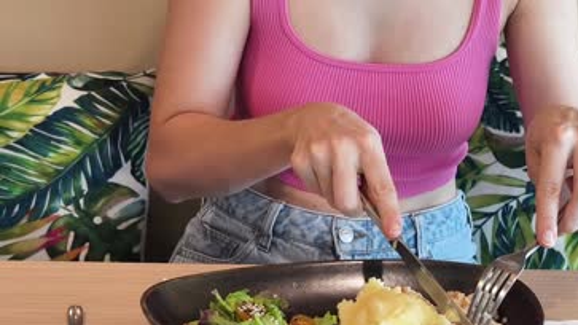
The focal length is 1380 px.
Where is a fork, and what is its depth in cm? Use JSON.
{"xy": [505, 273], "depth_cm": 116.5}
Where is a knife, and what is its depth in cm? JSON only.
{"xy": [425, 279], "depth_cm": 115.1}
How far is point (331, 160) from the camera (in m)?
1.092
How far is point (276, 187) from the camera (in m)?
1.420
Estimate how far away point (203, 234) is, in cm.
144.8
